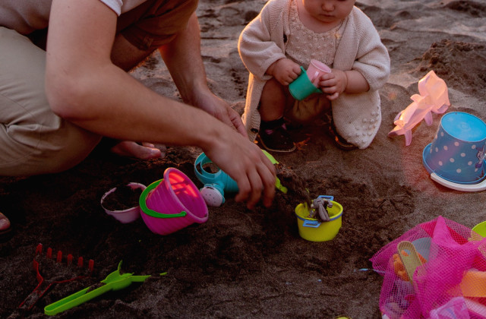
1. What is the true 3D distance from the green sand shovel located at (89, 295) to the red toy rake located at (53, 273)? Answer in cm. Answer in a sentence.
From the green sand shovel located at (89, 295) to the red toy rake located at (53, 273) it is 9.5 cm.
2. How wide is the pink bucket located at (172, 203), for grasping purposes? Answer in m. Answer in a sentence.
The pink bucket located at (172, 203) has a width of 0.108 m.
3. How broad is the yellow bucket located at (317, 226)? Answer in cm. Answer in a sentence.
Edge to edge, the yellow bucket located at (317, 226) spans 7.9 cm.
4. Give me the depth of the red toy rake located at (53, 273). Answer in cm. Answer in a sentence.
The depth of the red toy rake located at (53, 273) is 100.3 cm.
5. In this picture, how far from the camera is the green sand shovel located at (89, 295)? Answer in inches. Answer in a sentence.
The green sand shovel located at (89, 295) lies at roughly 37.3 in from the camera.
